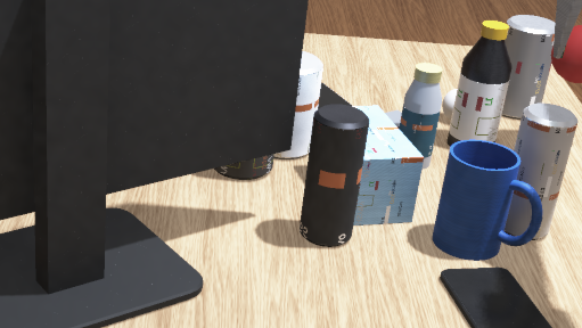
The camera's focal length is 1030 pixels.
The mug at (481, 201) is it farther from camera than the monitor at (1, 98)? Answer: yes
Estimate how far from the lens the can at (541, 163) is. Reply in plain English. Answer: It's roughly 41 inches from the lens.
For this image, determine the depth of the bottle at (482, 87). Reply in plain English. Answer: 48 inches.
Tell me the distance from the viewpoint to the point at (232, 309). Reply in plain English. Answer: Its depth is about 36 inches.
